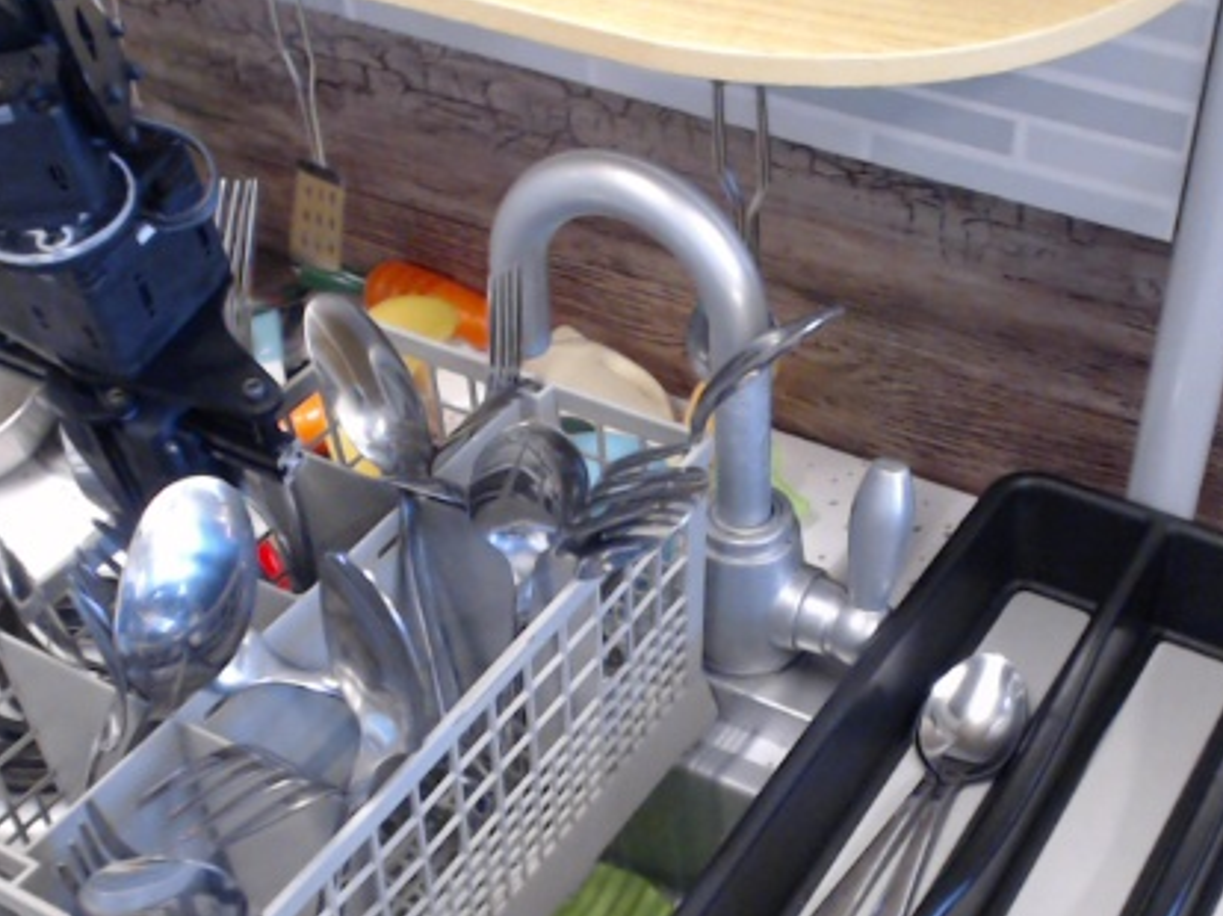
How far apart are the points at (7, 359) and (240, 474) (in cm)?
6.8
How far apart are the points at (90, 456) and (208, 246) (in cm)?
7.2
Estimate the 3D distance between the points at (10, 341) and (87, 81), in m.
0.118
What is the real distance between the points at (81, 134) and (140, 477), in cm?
12.1
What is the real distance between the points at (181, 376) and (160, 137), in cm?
5.8
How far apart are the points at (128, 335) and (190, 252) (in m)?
0.028
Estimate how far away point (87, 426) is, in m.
0.481
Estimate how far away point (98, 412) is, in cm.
48.0
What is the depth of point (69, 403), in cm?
47.6
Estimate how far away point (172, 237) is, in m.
0.450
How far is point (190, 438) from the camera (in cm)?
47.5
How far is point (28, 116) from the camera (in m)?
0.395
